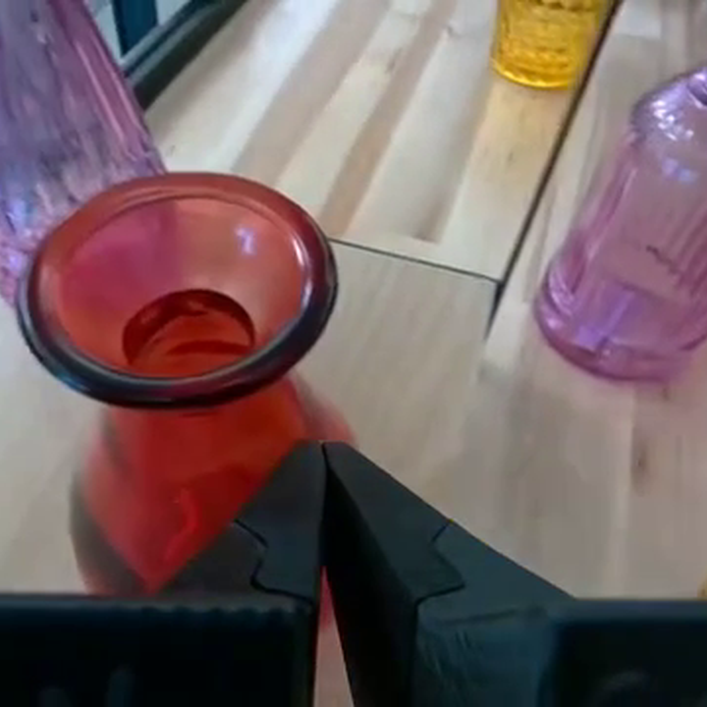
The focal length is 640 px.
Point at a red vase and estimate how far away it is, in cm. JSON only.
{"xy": [179, 293], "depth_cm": 10.1}
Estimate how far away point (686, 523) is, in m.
0.215
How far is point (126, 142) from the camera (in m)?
0.187
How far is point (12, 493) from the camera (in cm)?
17.7
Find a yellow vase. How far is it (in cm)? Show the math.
Location: (525, 52)
Opposite edges: (493, 44), (594, 44)
Apparent size = 594 - 493 = 101 px
Real size ~ 5.5 cm
Distance = focal length * real size / apparent size = 640 * 5.5 / 101 = 34.9 cm
